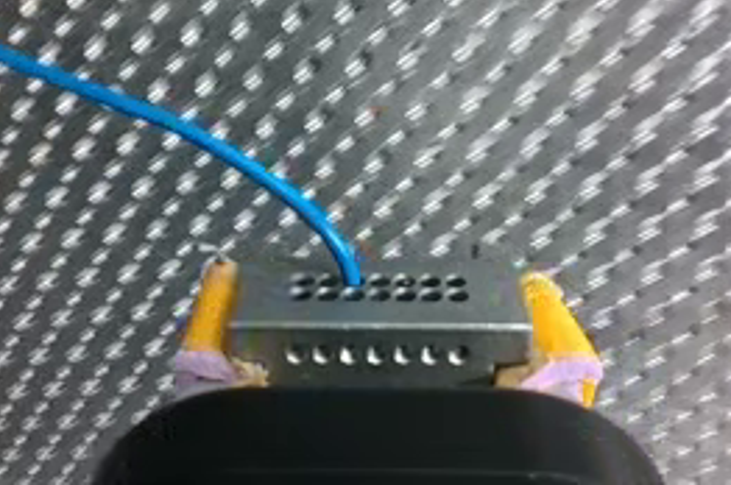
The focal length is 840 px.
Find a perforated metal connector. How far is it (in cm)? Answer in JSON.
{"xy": [425, 327], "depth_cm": 11.9}
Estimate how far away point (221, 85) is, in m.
0.322
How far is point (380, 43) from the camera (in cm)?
30.5
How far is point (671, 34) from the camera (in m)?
0.287
